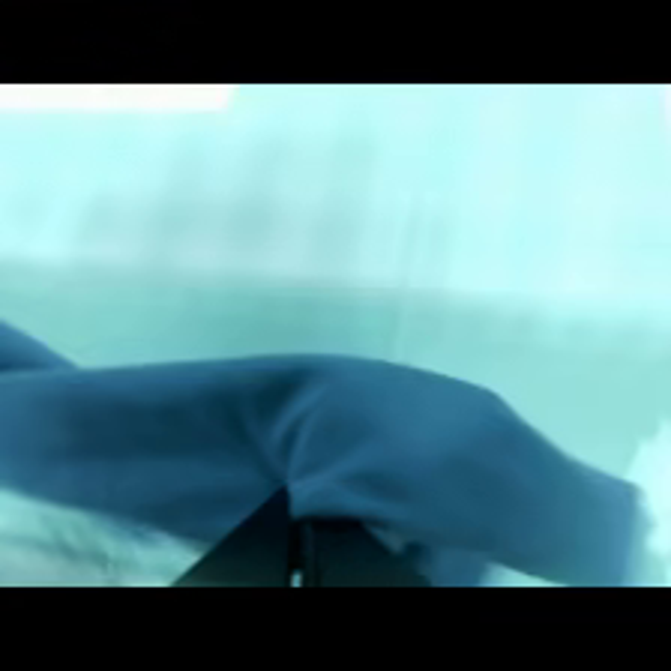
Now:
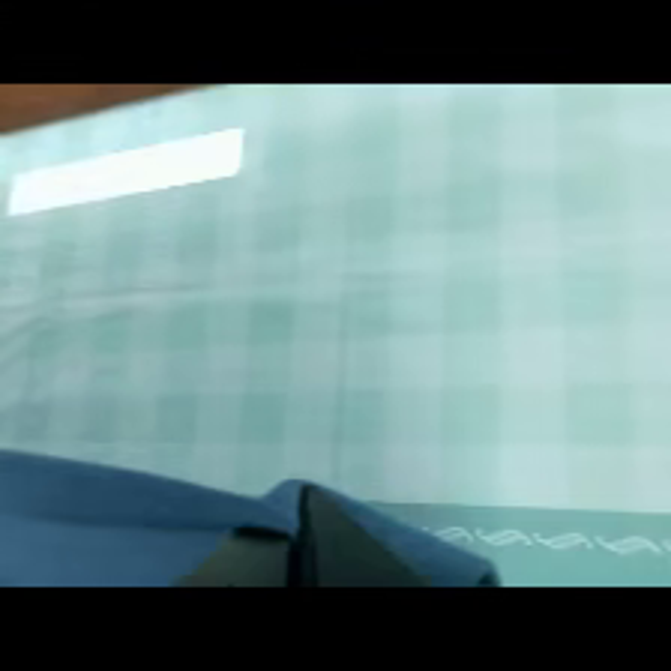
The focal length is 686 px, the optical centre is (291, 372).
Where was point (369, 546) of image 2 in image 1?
on the gripper
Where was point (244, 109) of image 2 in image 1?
out of view
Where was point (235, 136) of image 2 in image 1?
out of view
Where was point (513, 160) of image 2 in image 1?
out of view
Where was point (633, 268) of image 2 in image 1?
out of view
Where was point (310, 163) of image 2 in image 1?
out of view
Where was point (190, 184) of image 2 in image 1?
out of view
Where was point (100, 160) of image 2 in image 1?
out of view
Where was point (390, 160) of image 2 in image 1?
out of view
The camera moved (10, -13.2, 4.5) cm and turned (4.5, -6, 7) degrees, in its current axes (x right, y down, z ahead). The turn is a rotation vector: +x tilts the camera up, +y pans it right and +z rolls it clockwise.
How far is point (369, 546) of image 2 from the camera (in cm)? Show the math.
Match in image 1: it moves with the camera, so can't triangulate
Estimated depth ≈ 15.0 cm
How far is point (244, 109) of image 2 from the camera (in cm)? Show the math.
Match in image 1: out of view, so can't triangulate
Estimated depth ≈ 60.9 cm
